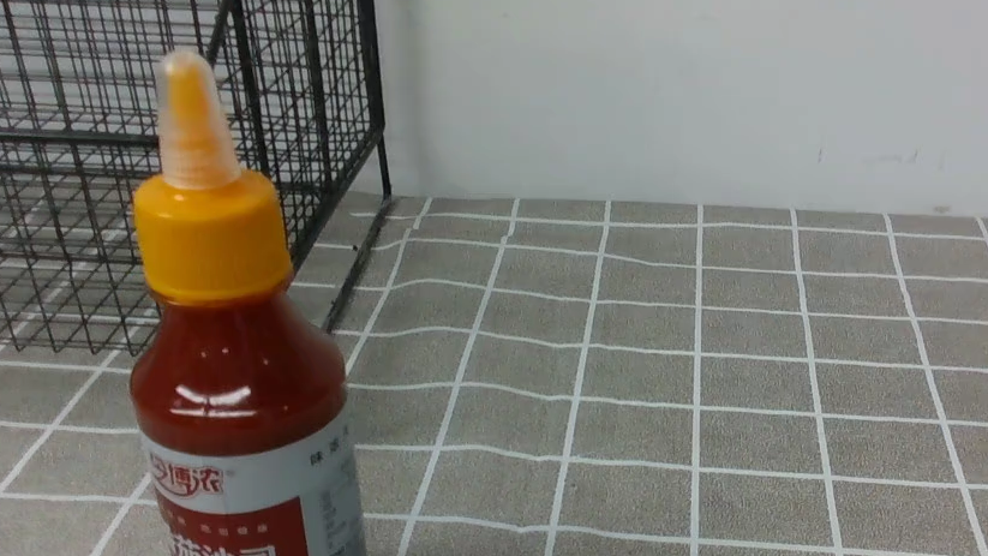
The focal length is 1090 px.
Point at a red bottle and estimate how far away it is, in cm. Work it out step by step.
Pixel: (237, 387)
Endpoints: (132, 398), (338, 349)
Span in the image = sqrt((338 - 132)^2 + (398 - 349)^2) = 212 px
Physical span ≈ 4.8 cm
Distance = focal length * physical span / span in the image = 1090 * 4.8 / 212 = 24.7 cm
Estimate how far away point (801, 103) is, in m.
0.530
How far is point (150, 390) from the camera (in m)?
0.253
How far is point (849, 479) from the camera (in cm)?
38.7
